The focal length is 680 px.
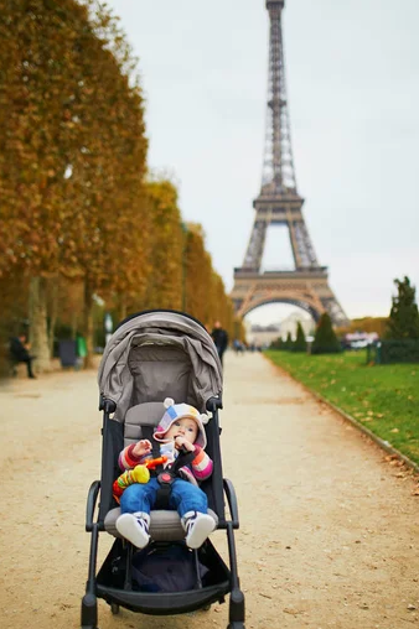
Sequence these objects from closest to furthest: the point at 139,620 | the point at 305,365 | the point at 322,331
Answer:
the point at 139,620, the point at 305,365, the point at 322,331

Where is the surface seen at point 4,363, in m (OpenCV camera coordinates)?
(-6.59, 1.58, 22.03)

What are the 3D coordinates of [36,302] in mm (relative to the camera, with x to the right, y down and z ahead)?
(-5641, -383, 22362)

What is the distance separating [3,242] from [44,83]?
498 centimetres

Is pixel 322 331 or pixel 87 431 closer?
pixel 87 431

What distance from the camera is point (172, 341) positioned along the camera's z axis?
418 centimetres

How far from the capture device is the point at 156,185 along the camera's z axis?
1478 inches

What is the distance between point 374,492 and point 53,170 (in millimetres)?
16240

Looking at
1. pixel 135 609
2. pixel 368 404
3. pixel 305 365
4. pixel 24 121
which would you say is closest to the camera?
pixel 135 609

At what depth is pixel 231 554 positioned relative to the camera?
3.22 metres

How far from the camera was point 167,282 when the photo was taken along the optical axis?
124 ft

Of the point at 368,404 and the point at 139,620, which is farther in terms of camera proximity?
the point at 368,404

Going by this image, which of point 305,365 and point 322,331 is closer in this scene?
point 305,365

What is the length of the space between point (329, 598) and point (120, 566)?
121 centimetres

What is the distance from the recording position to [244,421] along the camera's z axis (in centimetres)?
1147

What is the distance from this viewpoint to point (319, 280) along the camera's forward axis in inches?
2804

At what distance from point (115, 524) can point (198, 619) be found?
90 cm

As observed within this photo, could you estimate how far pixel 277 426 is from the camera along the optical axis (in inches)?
428

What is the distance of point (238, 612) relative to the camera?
120 inches

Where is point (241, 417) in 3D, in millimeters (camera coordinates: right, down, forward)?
(557, 1823, 11980)

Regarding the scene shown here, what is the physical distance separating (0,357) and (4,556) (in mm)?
19404

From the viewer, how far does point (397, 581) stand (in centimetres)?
413

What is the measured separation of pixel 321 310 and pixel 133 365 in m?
65.8
